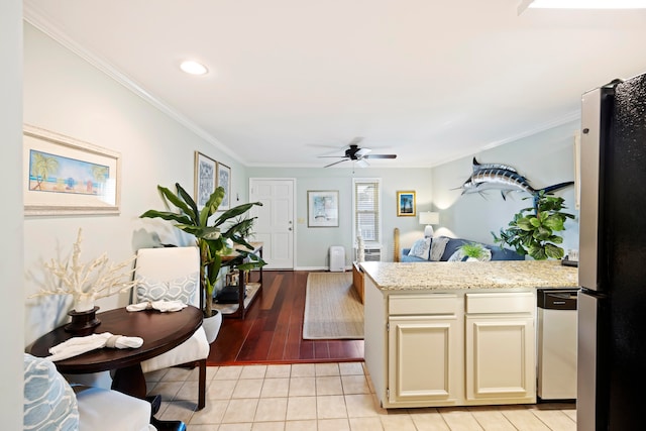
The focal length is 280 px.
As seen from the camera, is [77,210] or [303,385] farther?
[303,385]

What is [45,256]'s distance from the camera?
4.95 ft

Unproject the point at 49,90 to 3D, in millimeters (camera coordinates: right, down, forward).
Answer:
(-1481, -679, 1540)

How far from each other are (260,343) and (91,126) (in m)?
2.30

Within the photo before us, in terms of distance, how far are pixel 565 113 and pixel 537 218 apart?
1194 mm

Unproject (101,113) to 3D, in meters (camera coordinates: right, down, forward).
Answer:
(-1.50, -0.69, 1.92)

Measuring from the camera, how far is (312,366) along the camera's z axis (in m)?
2.44

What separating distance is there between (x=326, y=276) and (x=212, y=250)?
131 inches

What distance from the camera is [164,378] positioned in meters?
2.30

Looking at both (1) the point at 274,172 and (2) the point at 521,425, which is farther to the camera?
(1) the point at 274,172

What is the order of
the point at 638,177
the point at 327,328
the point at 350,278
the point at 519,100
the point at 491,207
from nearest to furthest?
1. the point at 638,177
2. the point at 519,100
3. the point at 327,328
4. the point at 491,207
5. the point at 350,278

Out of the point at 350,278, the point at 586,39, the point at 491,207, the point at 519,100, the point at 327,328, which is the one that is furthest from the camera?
the point at 350,278

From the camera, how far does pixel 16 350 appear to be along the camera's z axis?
1.76 feet

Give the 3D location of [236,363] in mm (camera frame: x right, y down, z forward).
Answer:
(-754, 1296, 2480)

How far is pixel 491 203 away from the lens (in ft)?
14.0

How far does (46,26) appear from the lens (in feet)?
4.85

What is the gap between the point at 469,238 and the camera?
4883 millimetres

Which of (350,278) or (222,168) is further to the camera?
(350,278)

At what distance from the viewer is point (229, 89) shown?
2.30 meters

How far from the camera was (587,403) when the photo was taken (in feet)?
2.41

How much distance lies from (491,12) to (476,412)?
2.37 meters

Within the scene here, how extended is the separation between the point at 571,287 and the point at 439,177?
4.43 metres

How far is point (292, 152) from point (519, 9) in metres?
3.85
